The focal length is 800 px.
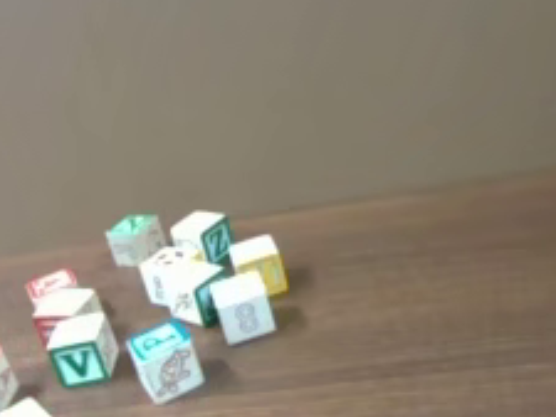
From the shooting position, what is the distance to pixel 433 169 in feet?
2.050

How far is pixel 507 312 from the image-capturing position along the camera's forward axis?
0.446 metres

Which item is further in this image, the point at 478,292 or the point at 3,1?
the point at 3,1

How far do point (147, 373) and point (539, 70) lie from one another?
35.5 centimetres

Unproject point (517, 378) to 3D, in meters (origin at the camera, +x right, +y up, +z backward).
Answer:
(0.121, -0.085, -0.390)

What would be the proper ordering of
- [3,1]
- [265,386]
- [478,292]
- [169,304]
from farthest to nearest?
[3,1]
[169,304]
[478,292]
[265,386]

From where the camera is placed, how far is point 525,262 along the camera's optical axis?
1.609 ft

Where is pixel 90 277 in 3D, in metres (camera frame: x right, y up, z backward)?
(-0.140, -0.053, -0.626)

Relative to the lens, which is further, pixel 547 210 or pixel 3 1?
pixel 3 1

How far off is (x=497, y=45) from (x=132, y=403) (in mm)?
353

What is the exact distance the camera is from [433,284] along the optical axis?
1.614 ft

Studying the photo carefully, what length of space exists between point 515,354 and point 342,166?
261 millimetres

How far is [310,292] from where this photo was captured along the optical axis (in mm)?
522

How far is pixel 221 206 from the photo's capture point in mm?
664

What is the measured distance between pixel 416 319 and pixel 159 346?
0.146m

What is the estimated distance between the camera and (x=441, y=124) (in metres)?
0.608

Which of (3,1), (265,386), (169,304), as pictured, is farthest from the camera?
(3,1)

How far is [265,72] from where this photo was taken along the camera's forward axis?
23.95 inches

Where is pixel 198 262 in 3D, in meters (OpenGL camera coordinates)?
(-0.049, -0.035, -0.526)

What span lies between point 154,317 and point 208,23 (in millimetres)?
217

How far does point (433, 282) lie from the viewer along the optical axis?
495 millimetres

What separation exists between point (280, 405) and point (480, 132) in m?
0.293

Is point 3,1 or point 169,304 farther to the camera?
point 3,1
